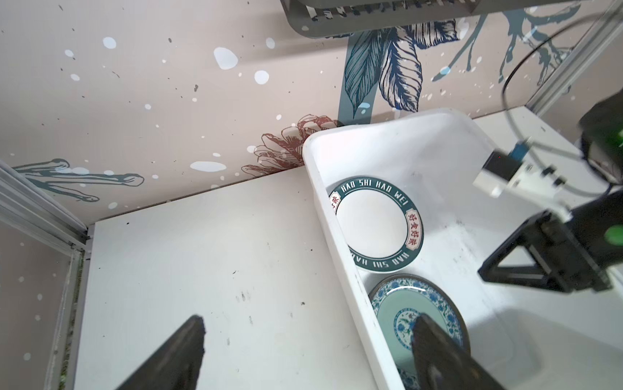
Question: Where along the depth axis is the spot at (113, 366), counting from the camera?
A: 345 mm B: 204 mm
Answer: A

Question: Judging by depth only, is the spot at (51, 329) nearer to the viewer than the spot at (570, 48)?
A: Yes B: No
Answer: A

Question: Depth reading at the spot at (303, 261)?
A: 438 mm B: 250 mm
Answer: A

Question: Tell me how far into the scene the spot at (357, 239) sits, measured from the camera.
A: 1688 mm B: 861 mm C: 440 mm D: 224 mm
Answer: C

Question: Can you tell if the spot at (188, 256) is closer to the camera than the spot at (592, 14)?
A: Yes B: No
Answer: A

